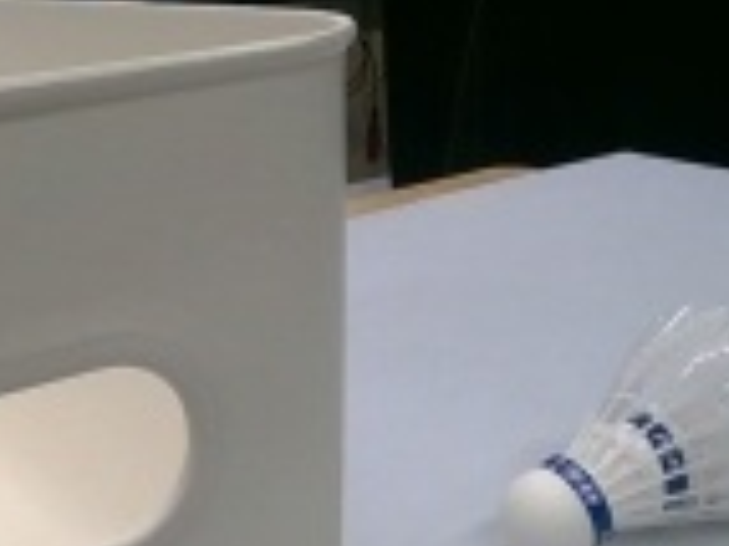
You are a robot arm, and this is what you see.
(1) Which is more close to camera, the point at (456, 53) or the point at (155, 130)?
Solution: the point at (155, 130)
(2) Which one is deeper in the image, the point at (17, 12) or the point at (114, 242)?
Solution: the point at (17, 12)
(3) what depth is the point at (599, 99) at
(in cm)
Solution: 149.0 cm
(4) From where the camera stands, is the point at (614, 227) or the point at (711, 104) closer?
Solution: the point at (614, 227)
